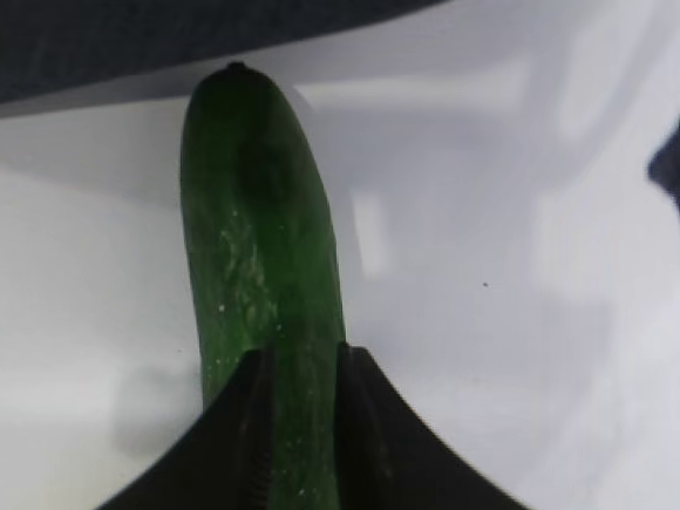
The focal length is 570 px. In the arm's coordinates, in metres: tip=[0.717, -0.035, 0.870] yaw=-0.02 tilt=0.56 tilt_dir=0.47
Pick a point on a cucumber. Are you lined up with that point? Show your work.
Cucumber: at (264, 305)
Spot straight below the gripper: (302, 380)
Gap right in the picture ≈ -0.007 m
Gap up in the picture ≈ 0.016 m
Picture right, in the arm's axes = (cos(yaw), sin(yaw)) = (cos(-0.02), sin(-0.02)) = (1.000, -0.020)
Picture up, in the arm's axes = (-sin(yaw), cos(yaw)) = (0.020, 1.000)
Move = gap right × picture right + gap up × picture up = -0.007 × (1.000, -0.020) + 0.016 × (0.020, 1.000) = (-0.007, 0.016) m
Target = tip + move = (0.717, -0.035) + (-0.007, 0.016) = (0.710, -0.019) m
Distance to move = √((-0.007)² + 0.016²) = 0.017 m
Lined up (within 0.02 m)? 0.017 < 0.02, so yes
